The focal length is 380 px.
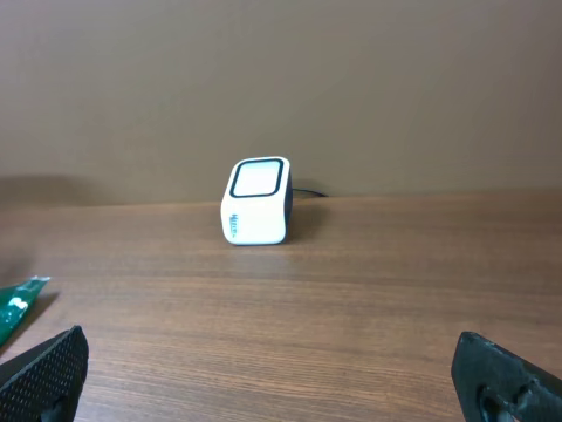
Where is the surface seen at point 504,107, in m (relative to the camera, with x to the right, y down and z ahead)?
(0.309, -0.144, 0.532)

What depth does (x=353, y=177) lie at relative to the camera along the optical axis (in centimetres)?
62.6

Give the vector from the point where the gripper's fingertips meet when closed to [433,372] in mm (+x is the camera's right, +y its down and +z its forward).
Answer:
(125, 94, 211)

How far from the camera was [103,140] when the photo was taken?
2.291ft

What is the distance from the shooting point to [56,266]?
1.822 ft

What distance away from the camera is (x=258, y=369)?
332 millimetres

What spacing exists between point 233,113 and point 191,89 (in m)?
0.079

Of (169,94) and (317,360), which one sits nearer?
(317,360)

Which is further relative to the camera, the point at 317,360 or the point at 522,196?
the point at 522,196

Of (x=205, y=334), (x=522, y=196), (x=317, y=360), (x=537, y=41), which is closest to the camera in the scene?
(x=317, y=360)

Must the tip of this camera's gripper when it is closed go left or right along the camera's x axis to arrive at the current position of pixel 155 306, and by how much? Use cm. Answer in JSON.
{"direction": "left", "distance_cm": 14.3}

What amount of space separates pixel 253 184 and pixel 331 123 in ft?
0.530

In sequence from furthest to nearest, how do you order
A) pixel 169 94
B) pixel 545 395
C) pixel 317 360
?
pixel 169 94, pixel 317 360, pixel 545 395

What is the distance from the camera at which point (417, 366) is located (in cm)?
31.4

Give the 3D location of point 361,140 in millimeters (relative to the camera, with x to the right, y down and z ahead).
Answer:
(124, -110, 595)

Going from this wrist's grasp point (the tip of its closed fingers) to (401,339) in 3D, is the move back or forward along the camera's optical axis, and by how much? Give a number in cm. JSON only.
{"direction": "forward", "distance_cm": 24.7}

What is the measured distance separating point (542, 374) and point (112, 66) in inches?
27.73

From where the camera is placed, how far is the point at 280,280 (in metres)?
0.447

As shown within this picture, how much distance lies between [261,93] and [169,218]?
26.5 centimetres

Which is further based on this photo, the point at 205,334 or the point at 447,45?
the point at 447,45

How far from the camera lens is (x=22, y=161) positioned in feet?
2.501

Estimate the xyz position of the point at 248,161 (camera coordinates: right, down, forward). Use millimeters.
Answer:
(-50, -77, 588)

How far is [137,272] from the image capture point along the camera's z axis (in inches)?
20.01

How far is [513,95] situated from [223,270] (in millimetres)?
457

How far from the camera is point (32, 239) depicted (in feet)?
2.164

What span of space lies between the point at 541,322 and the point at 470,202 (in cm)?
25.3

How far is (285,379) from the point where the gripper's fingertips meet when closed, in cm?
24.9
